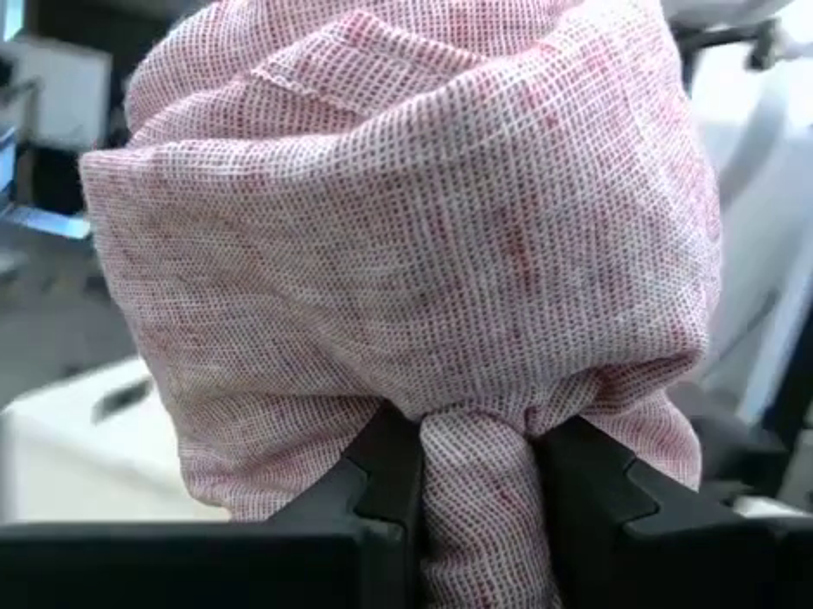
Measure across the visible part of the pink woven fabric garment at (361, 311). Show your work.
Physical span ≈ 9.8 cm
Edges: (123, 311), (711, 311)
Span in pixels = 711 − 123 = 588 px
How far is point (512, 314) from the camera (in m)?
0.08
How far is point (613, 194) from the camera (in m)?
0.08
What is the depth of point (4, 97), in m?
3.58
